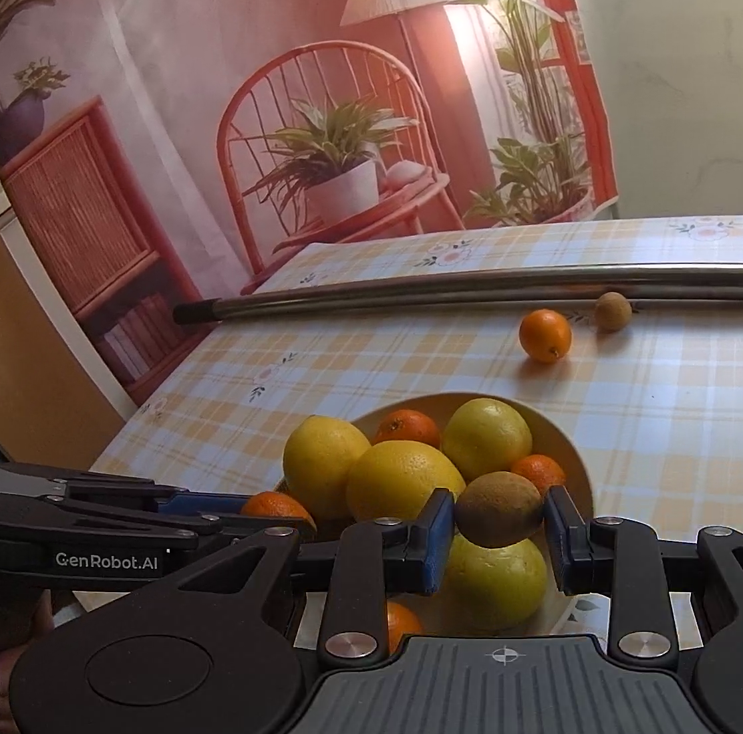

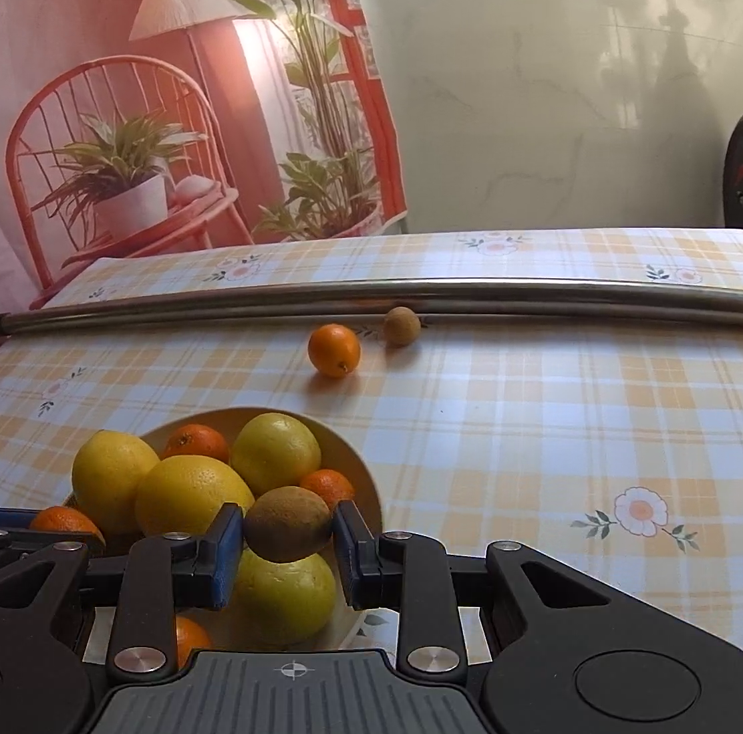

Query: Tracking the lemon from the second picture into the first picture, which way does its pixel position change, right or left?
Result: Right
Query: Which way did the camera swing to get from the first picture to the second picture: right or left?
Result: Right
